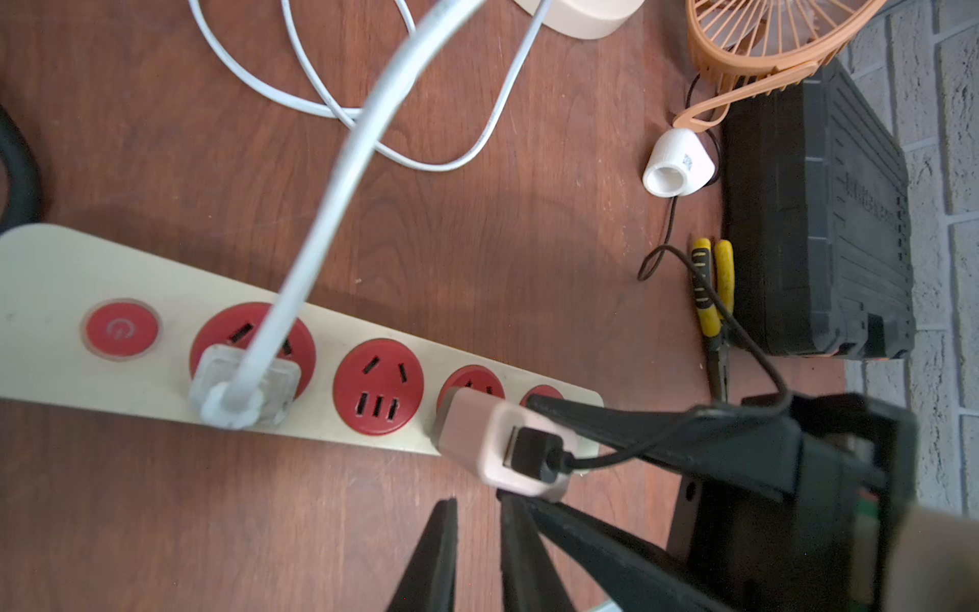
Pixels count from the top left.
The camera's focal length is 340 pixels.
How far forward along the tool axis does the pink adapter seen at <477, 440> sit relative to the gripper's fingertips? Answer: In the gripper's forward direction, the gap from the tips to the pink adapter seen at <477, 440> measures 0.022 m.
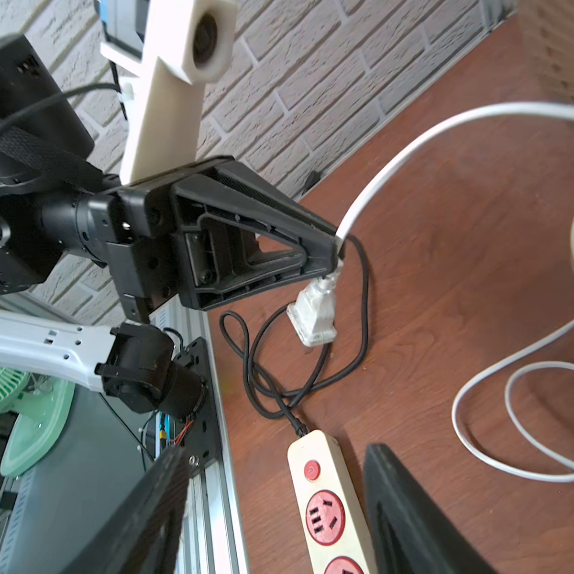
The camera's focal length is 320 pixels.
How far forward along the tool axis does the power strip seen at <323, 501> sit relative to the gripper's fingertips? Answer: In the gripper's forward direction, the gap from the tips to the power strip seen at <323, 501> measures 0.109 m.
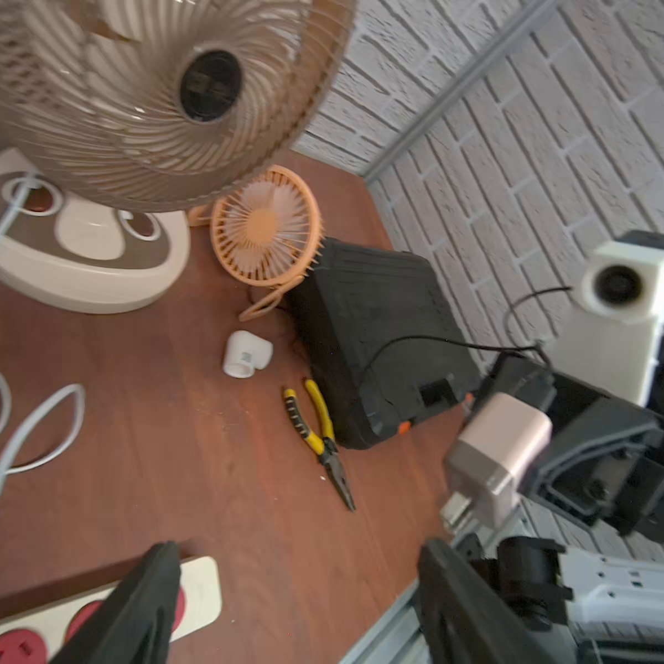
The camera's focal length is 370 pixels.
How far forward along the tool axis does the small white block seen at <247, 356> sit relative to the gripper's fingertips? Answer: In the gripper's forward direction, the gap from the tips to the small white block seen at <247, 356> measures 0.294 m.
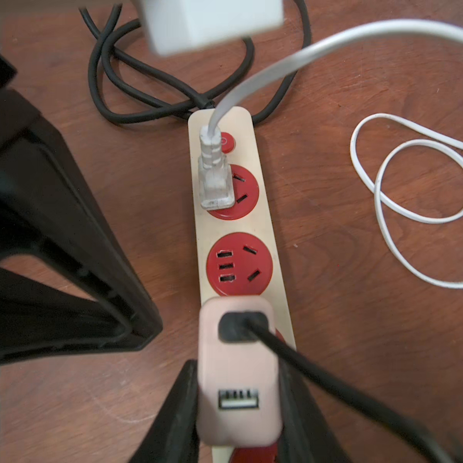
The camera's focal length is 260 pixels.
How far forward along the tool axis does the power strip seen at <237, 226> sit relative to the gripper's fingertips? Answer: In the gripper's forward direction, the gap from the tips to the power strip seen at <237, 226> measures 0.072 m.
